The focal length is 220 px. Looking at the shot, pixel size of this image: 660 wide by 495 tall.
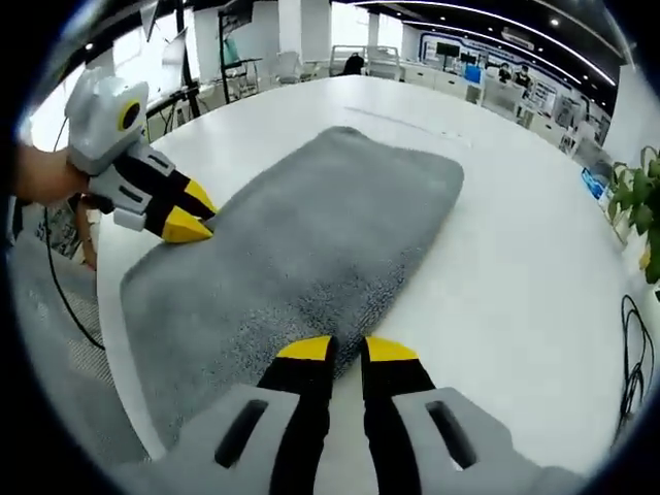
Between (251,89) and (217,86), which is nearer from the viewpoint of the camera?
(217,86)

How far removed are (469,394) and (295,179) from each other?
23.1cm

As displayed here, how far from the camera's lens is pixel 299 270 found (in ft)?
0.458

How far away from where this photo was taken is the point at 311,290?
0.130 m

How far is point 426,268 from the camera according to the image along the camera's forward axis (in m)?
0.162

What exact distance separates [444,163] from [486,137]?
0.312 meters

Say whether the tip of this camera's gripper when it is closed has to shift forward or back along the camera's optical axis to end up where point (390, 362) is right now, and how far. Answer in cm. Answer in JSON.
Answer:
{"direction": "back", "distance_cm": 4.5}

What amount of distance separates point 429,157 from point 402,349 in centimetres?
20.2

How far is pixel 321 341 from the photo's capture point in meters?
0.099

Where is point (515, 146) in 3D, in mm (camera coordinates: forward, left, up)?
(373, -427, 231)

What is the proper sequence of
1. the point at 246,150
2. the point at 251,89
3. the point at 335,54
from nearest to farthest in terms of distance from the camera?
the point at 246,150 → the point at 335,54 → the point at 251,89

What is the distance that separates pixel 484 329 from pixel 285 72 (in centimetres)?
370.6

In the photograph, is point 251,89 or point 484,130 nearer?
point 484,130

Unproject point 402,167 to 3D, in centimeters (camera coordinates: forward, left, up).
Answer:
(20.7, -6.2, 7.4)

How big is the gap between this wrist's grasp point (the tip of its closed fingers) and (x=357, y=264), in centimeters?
4.2

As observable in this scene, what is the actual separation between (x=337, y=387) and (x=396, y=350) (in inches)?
1.86

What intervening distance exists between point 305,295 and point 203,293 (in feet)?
0.248

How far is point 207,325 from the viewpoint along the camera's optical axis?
4.53 inches

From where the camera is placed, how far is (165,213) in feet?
0.453

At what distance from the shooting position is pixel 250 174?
25.1 cm

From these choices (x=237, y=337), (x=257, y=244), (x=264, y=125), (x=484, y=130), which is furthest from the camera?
(x=484, y=130)

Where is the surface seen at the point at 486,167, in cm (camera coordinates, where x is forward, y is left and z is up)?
(27.8, -23.0, 11.7)

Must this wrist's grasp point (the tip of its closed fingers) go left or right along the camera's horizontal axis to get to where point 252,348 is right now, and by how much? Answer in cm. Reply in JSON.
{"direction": "left", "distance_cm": 6.3}

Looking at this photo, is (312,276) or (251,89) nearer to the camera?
(312,276)

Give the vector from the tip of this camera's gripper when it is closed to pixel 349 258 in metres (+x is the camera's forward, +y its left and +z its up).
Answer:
(0.016, 0.006, 0.044)

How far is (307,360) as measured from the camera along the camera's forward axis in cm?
8.3

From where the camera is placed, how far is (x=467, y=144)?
0.330m
